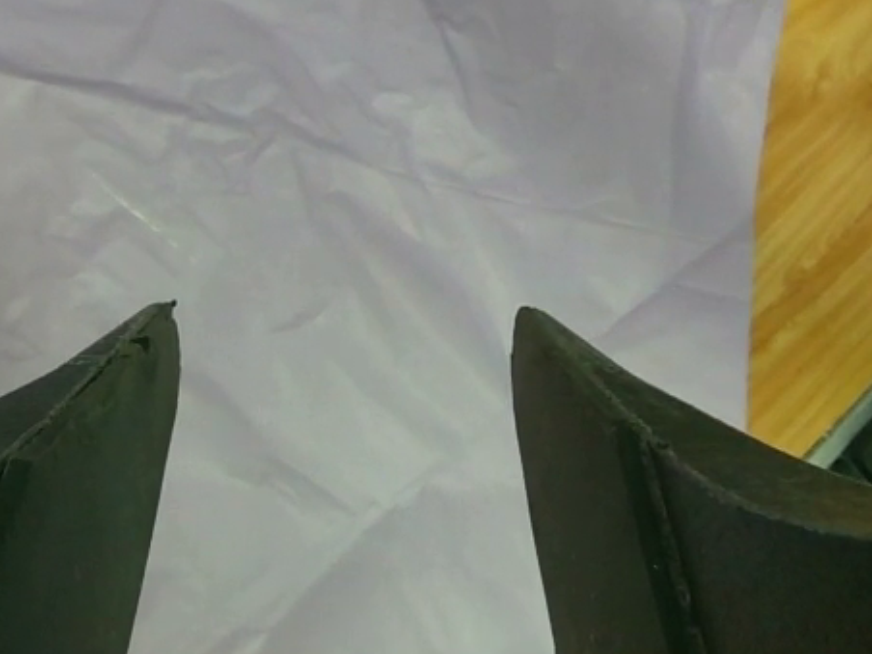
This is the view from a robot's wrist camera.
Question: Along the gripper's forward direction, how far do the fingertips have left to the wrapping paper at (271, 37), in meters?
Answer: 0.272 meters.

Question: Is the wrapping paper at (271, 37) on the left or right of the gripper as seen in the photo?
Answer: Looks like left.

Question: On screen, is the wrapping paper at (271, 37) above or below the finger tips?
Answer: In the photo, the wrapping paper at (271, 37) is above the finger tips.

